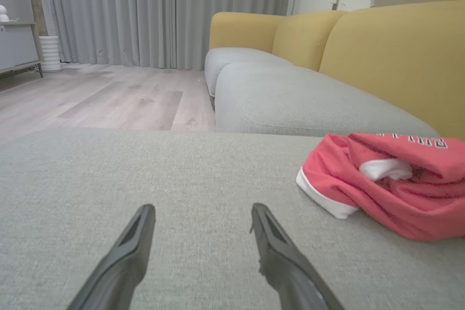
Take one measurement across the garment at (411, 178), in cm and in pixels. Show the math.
Physical span ≈ 8.9 cm
Endpoints: (406, 237), (415, 136)
Apparent span = sqrt((415 - 406)^2 + (237 - 136)^2) = 101 px
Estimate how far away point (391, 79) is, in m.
0.886
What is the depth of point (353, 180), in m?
0.215
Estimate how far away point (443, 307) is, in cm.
15.8
